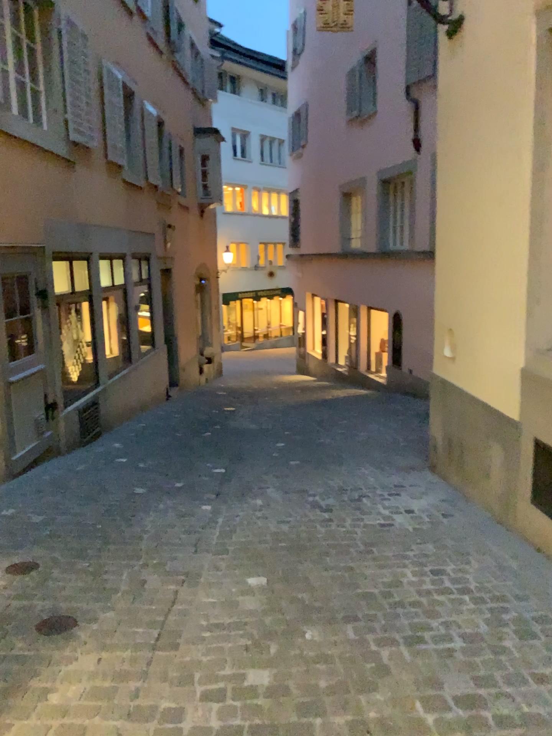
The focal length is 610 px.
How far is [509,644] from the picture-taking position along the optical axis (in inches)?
97.0

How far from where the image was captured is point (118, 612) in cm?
287

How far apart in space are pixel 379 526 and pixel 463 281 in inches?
74.1

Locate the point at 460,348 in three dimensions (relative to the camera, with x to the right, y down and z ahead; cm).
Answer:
(140, -9, 458)

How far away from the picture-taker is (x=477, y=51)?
399 cm

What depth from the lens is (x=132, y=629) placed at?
8.87ft

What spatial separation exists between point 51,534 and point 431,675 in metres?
2.58

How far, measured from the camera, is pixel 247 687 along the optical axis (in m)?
2.23

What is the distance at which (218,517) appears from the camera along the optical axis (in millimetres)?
4215

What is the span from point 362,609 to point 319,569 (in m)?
0.51

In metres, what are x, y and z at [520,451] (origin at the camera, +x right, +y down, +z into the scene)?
(1.44, 0.54, 3.55)

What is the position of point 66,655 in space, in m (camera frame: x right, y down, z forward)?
(-0.86, 1.21, 2.49)

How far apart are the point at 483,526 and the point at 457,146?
106 inches

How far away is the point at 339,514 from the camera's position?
417cm

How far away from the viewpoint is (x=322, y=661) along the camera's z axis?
238 centimetres

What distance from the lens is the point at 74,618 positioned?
281cm

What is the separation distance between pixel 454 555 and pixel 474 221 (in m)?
2.23
